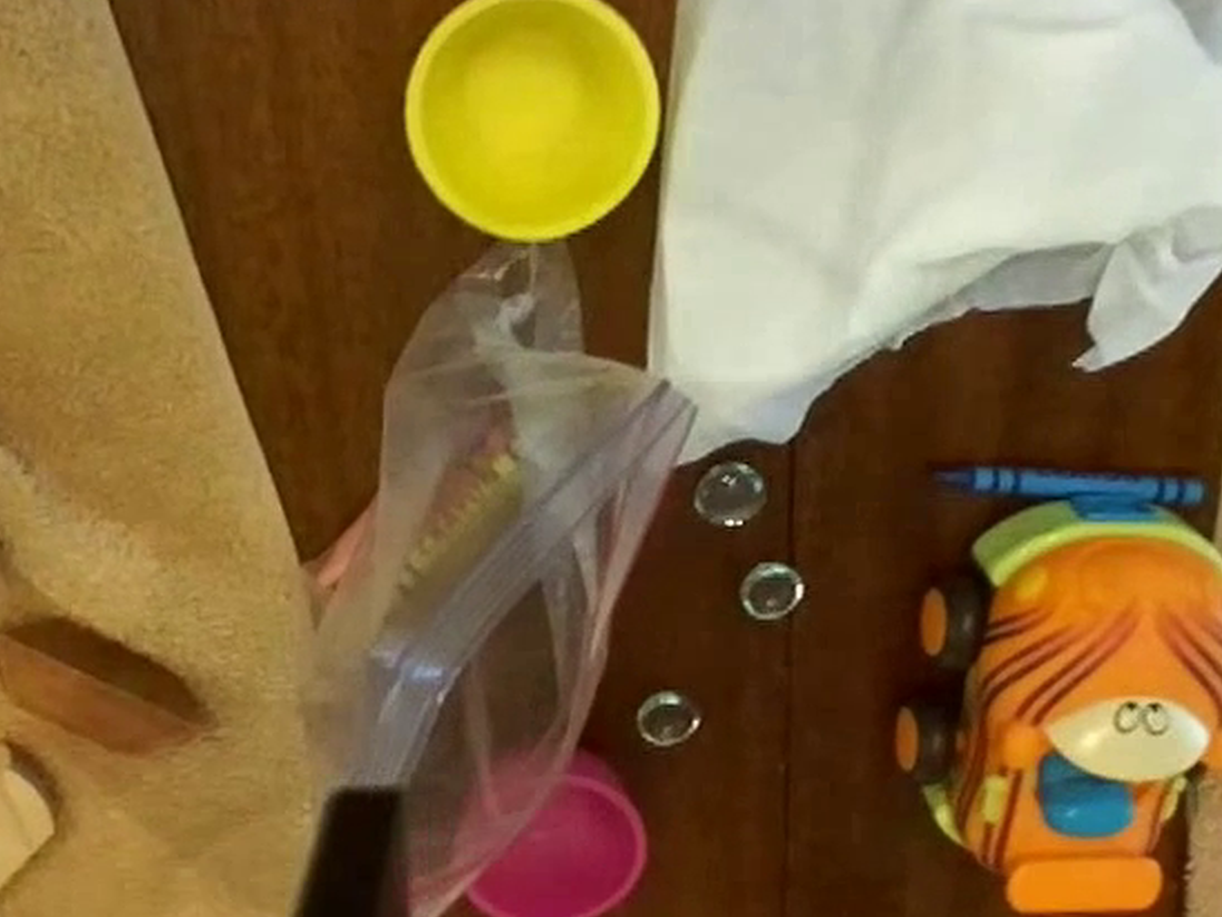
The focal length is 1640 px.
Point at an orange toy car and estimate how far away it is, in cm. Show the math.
Position in the image: (1096, 628)
Opposite edges: (1029, 910), (1119, 501)
Apparent size = √((1119 - 1029)² + (910 - 501)²) = 419 px
Real size ≈ 12.6 cm
Depth = focal length × real size / apparent size = 1640 × 12.6 / 419 = 49.3 cm
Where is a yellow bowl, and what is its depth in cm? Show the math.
Position in the image: (529, 85)
Opposite edges: (406, 110), (658, 110)
Apparent size = 658 - 406 = 252 px
Real size ≈ 6.0 cm
Depth = focal length × real size / apparent size = 1640 × 6.0 / 252 = 39.0 cm
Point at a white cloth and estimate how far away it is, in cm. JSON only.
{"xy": [986, 126], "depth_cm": 41.3}
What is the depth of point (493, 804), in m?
0.374
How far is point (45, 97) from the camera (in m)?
0.406
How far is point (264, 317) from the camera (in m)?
0.442
